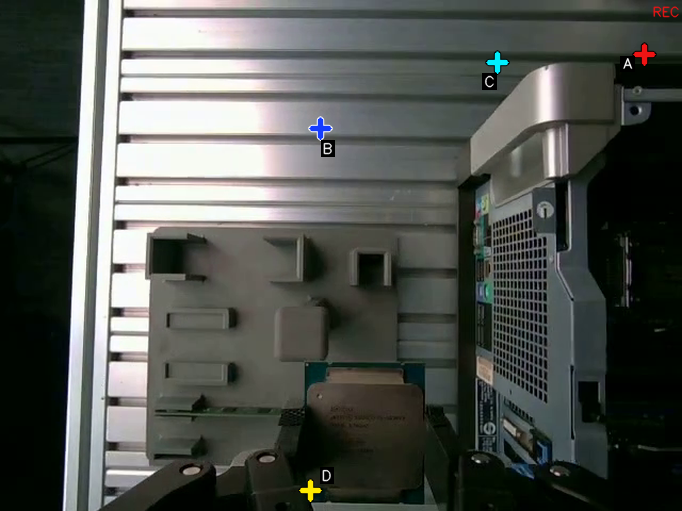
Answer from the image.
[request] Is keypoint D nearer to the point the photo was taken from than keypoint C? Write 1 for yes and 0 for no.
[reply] 1
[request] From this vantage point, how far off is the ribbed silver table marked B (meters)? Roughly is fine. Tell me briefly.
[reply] Roughly 0.38m.
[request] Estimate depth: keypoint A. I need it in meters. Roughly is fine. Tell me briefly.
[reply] 0.38m.
